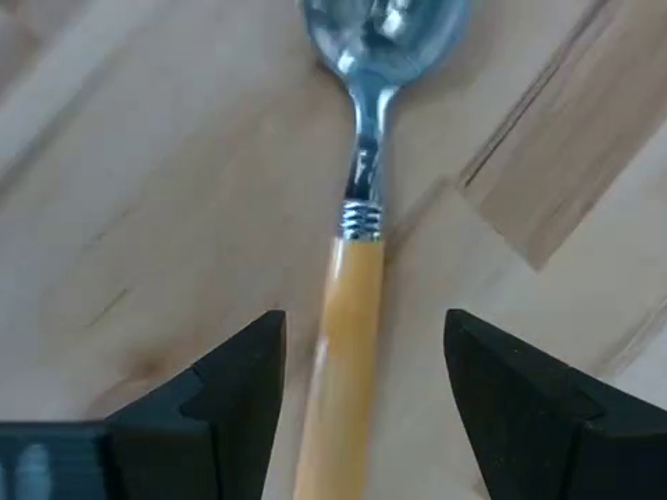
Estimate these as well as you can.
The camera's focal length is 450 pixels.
From pixel column 364, row 422, how far is pixel column 523, row 165? Use centimeters.
It comes to 8.3 cm.
Depth-wise, which is further back, pixel column 492, row 422 or pixel column 530, row 60?
I think pixel column 530, row 60.
Please tell me the depth of pixel column 463, row 452 as seen from the camera. Use centimeters.
Close to 13.8 cm.
Check: pixel column 523, row 165 nearer than 25 cm to camera?
yes
Pixel column 364, row 422 — depth? Use centimeters.
It's about 12.0 cm away.
Under 30 cm from the camera, pixel column 391, row 331?
yes
Quick sanity check: pixel column 484, row 79 more than 6 cm out from the camera?
yes
